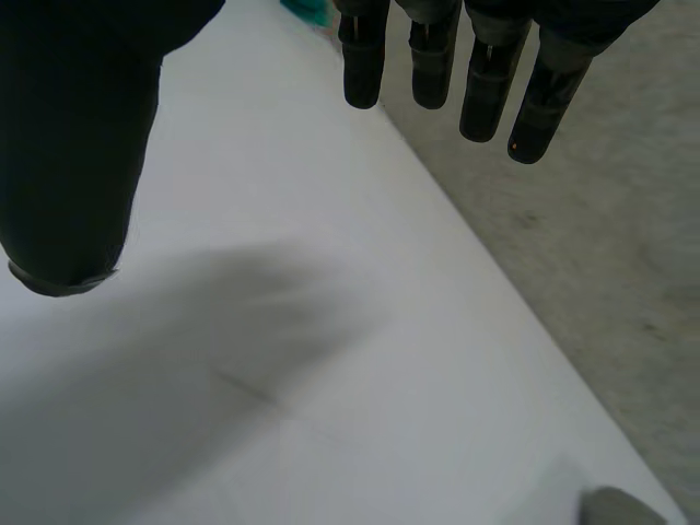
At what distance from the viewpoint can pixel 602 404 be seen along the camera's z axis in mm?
585

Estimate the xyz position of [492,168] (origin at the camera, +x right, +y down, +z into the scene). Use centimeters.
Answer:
(21.3, -13.0, 62.4)

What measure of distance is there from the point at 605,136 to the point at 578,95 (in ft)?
0.208

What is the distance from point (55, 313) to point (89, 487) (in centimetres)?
6.8

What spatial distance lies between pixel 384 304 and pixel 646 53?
1.528 feet

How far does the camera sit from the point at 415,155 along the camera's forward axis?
2.224 feet

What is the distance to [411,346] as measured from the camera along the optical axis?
13.10 inches

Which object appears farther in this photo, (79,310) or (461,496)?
(461,496)

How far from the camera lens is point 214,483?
0.175m

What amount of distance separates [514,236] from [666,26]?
0.978ft

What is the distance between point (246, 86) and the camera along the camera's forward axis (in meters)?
0.402

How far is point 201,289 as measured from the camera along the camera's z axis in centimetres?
22.8

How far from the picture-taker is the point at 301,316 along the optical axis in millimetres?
267

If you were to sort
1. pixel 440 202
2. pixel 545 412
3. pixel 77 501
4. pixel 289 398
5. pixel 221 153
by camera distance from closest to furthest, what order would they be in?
pixel 77 501
pixel 289 398
pixel 221 153
pixel 545 412
pixel 440 202

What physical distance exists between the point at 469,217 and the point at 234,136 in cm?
41.8

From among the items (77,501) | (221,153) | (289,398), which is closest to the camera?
(77,501)

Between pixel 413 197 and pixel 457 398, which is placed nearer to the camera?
pixel 457 398

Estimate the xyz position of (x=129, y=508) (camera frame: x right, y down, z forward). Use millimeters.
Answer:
(-76, 88, 151)

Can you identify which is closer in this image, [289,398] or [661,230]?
[289,398]

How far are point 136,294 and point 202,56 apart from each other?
267mm

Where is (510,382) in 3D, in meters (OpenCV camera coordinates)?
(0.160, 0.120, 0.418)

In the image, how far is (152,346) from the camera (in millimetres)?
191

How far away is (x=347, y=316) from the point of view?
29.9 centimetres
